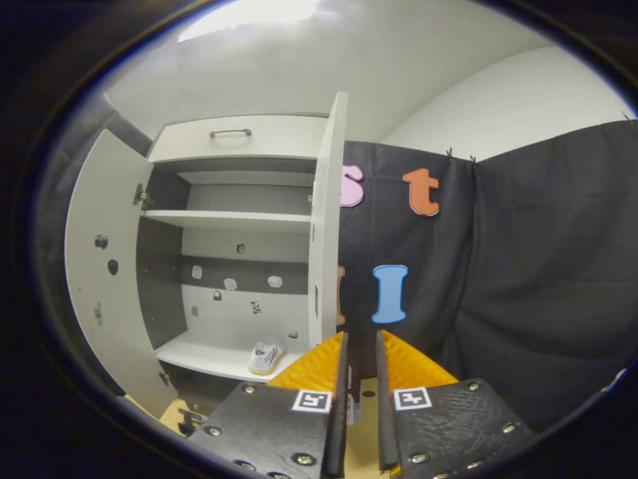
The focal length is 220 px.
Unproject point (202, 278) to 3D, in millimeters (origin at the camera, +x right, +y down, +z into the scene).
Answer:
(-431, 152, 684)

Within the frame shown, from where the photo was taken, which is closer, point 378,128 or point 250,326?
point 250,326

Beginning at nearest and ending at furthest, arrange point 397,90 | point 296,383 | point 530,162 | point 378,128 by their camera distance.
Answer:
1. point 296,383
2. point 530,162
3. point 397,90
4. point 378,128

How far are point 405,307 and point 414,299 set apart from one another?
0.177 ft

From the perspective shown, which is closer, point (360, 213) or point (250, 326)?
point (250, 326)

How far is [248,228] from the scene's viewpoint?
644 millimetres

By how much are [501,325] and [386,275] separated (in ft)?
1.758

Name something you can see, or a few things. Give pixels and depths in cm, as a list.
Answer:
- cabinet (232, 219): 49.3 cm

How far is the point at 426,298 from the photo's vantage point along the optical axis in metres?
0.786

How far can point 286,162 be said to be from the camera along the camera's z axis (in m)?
0.506

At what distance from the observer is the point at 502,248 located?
23.63 inches

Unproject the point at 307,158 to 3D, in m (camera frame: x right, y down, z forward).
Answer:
(-0.035, -0.221, 0.482)

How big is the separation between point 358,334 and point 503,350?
24.14 inches

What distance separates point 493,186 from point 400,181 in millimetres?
447

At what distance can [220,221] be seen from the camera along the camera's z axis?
20.40 inches

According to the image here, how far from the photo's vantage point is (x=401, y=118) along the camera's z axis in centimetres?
194.3

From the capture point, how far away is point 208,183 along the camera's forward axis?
0.698 m

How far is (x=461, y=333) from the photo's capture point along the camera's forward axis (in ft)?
2.249
